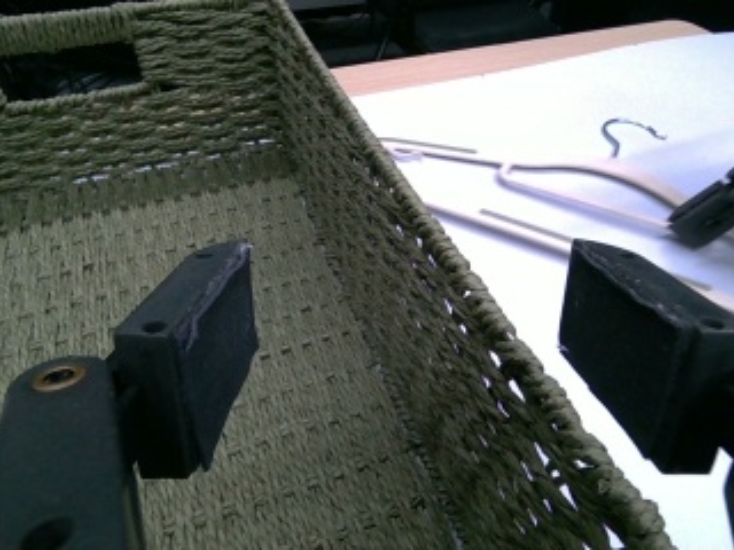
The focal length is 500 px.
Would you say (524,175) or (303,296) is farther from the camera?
(524,175)

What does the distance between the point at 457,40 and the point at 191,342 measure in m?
1.08

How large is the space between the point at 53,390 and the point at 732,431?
9.6cm

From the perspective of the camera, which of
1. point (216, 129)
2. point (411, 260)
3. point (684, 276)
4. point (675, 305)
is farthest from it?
point (216, 129)

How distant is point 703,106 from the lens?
47.8 cm

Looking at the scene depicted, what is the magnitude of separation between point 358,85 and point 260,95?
158mm

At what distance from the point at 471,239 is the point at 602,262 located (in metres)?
0.25

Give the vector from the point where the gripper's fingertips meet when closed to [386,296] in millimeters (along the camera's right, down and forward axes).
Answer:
(2, 15, 121)

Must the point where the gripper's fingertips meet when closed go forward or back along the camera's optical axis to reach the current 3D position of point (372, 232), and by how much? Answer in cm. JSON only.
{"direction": "forward", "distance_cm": 11.9}

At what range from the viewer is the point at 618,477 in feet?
0.37

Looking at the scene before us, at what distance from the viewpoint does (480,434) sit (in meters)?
0.17

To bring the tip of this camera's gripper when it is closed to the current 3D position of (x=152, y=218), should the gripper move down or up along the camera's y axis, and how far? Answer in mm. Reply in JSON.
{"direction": "up", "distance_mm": 33}

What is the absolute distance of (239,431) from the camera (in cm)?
23.8

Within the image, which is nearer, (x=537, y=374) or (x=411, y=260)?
(x=537, y=374)

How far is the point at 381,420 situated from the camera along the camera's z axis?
9.56 inches

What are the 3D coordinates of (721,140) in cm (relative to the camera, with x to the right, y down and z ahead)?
(31.9, -12.1, 43.6)

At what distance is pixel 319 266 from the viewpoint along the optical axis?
1.019 ft

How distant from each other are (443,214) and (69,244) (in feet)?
0.81

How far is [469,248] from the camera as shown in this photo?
0.33m

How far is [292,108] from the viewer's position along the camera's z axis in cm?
32.5

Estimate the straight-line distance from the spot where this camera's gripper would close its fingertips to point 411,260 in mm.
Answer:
85

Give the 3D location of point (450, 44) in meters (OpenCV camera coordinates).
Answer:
(0.169, -0.464, 0.995)

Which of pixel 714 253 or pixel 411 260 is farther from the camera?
pixel 714 253

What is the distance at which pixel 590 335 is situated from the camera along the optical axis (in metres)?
0.09

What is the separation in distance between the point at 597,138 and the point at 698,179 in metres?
0.09

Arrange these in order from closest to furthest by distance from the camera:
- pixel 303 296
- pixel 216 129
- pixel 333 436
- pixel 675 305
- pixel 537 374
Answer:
1. pixel 675 305
2. pixel 537 374
3. pixel 333 436
4. pixel 303 296
5. pixel 216 129

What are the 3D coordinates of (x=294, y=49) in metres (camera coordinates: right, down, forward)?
(-0.041, -0.130, 0.286)
